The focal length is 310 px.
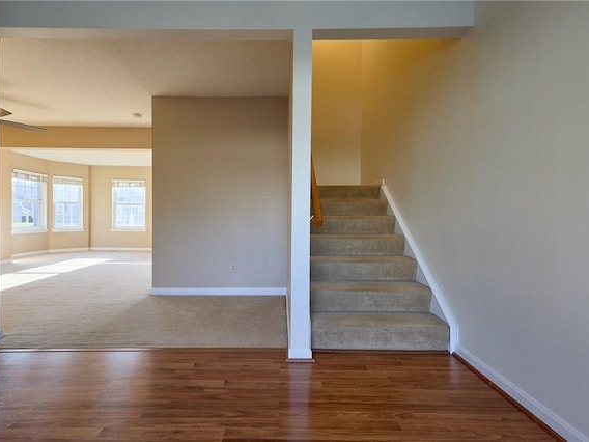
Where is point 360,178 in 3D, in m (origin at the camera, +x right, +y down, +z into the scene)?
(1.03, -0.65, 4.83)

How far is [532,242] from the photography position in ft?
5.05

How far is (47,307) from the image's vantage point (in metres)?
3.42

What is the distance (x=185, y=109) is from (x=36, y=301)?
2854 millimetres

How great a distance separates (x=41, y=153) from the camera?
7.37m

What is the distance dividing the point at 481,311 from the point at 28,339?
337 centimetres

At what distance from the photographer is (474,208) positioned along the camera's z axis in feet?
6.62

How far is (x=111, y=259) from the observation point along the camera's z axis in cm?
740

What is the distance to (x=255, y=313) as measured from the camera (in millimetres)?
3231

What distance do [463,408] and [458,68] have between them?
7.22 feet

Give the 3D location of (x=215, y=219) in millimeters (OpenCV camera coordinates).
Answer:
(-1036, -19, 4128)

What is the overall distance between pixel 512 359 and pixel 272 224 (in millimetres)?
2945

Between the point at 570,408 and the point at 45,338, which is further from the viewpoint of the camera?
the point at 45,338

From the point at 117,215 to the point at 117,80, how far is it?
6.75m

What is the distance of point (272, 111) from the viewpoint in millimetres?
4105

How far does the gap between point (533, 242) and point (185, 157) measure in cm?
381

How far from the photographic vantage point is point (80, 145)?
18.2ft

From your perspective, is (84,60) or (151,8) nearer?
(151,8)

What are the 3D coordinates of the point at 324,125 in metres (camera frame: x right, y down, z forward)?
(0.47, -1.51, 4.91)

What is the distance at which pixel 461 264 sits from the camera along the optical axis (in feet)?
7.08

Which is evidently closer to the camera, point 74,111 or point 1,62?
point 1,62

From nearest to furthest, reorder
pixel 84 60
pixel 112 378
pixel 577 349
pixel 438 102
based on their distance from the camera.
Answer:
pixel 577 349, pixel 112 378, pixel 438 102, pixel 84 60

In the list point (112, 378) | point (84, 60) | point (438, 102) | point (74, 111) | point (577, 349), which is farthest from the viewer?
point (74, 111)
